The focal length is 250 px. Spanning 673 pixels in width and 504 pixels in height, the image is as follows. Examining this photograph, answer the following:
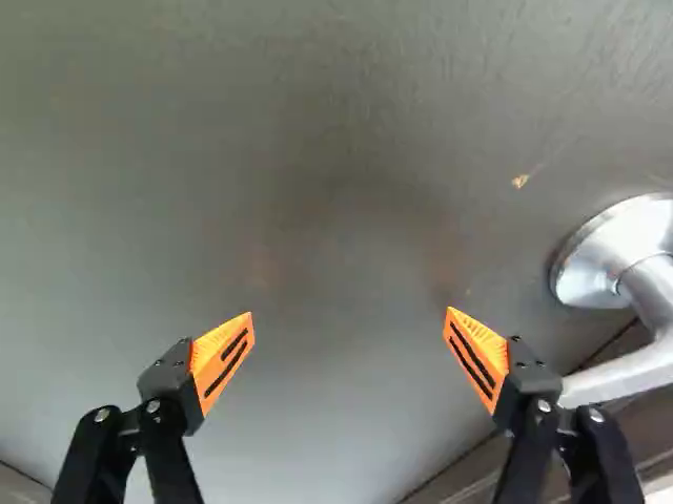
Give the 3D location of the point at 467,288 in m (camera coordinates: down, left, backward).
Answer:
(0.018, -0.083, -0.171)

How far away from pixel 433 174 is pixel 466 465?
0.421 m

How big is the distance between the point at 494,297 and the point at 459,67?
0.462 ft

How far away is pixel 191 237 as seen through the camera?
6.00 inches

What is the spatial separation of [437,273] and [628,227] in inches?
4.08

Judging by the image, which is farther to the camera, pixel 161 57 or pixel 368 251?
pixel 368 251

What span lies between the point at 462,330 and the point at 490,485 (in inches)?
11.97

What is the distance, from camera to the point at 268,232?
0.489ft

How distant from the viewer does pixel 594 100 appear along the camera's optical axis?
107 millimetres

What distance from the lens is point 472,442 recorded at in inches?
13.01

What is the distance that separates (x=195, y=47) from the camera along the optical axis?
10.0 cm

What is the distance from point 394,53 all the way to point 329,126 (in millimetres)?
38

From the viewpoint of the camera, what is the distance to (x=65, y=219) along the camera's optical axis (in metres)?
0.147

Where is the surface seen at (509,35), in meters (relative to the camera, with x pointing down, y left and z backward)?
(-0.089, -0.064, -0.096)

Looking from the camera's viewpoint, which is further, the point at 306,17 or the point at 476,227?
the point at 476,227

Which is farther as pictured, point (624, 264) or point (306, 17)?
point (624, 264)

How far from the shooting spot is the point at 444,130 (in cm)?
11.6

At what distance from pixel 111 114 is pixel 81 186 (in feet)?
0.164

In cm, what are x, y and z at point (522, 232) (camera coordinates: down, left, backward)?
(-1.7, -10.3, -14.6)

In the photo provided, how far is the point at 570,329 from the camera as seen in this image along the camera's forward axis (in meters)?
0.195

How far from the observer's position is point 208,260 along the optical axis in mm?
163
